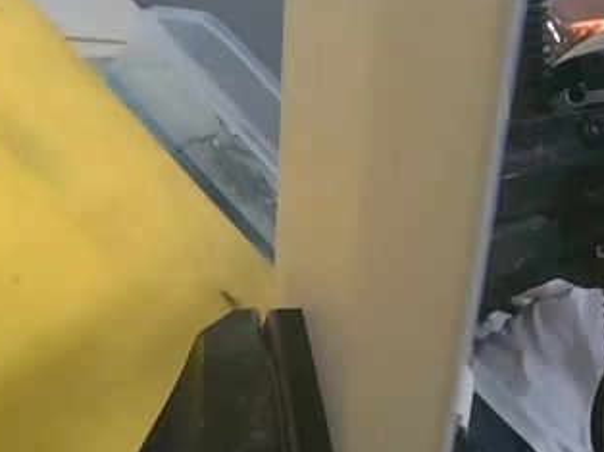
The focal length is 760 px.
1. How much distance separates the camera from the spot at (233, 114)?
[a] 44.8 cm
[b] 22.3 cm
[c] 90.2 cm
[a] 44.8 cm
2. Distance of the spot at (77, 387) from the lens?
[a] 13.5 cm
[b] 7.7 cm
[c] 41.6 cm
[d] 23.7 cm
[d] 23.7 cm
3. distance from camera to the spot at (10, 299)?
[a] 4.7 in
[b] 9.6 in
[b] 9.6 in
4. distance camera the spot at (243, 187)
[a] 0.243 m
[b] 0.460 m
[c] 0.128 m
[b] 0.460 m
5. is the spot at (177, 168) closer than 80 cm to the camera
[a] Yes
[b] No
[a] Yes
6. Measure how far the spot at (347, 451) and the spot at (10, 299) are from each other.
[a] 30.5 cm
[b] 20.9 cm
[b] 20.9 cm
